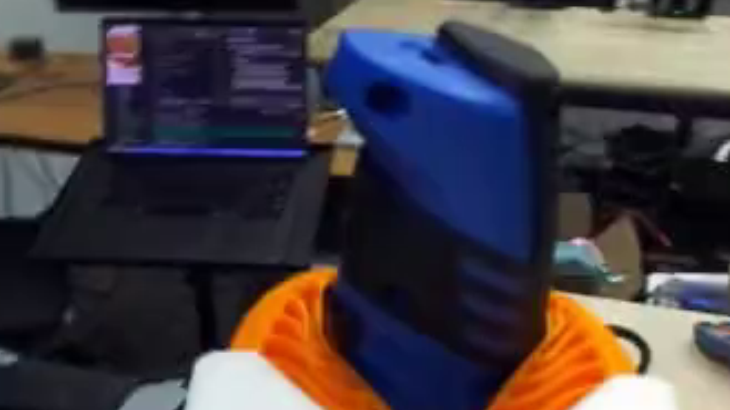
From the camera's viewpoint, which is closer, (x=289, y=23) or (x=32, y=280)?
(x=289, y=23)

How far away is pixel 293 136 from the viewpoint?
1201 millimetres

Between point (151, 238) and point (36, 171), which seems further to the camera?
point (36, 171)

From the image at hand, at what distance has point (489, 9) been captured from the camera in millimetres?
2815

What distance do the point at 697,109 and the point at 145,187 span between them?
146.1 cm

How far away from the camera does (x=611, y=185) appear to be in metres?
2.657

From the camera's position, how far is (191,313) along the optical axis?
8.022 ft

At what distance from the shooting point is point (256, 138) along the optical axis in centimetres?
120.5

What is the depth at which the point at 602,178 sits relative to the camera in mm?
2699

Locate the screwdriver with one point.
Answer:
(442, 260)

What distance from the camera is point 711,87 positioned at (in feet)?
6.648

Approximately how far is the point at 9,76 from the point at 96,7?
0.322 m

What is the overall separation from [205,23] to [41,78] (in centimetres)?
103.4

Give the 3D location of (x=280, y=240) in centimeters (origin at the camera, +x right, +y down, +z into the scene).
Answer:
(-10.9, 4.7, 107.0)

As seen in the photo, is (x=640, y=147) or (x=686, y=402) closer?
(x=686, y=402)

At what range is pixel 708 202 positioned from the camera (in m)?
2.484

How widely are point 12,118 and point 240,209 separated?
935 mm

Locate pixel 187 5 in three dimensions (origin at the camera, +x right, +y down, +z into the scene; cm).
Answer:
(-40.2, -45.6, 189.8)
